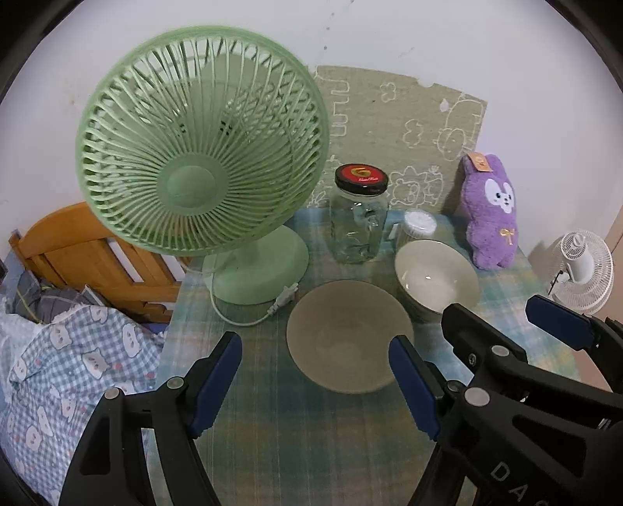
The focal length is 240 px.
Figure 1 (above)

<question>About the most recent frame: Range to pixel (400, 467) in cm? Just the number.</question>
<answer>18.2</answer>
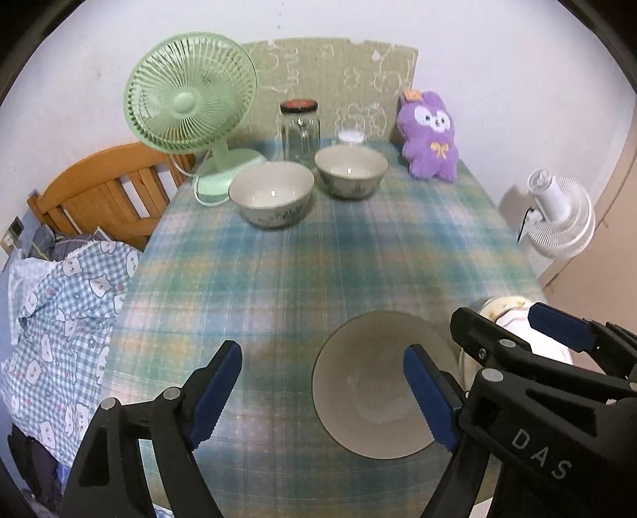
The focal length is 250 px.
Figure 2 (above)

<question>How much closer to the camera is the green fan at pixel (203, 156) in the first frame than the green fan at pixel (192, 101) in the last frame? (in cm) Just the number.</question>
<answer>11.1</answer>
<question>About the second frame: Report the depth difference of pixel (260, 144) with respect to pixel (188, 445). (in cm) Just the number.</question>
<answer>48.5</answer>
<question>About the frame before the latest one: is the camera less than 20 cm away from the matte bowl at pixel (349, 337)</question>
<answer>No.</answer>
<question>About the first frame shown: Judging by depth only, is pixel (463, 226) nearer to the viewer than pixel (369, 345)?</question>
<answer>No.</answer>
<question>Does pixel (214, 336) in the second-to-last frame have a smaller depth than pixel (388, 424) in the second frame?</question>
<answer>No.</answer>
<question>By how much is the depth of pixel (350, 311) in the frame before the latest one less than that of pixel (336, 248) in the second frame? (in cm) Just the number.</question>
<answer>8.2</answer>
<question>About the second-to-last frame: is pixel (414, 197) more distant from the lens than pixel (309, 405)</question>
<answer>Yes.</answer>
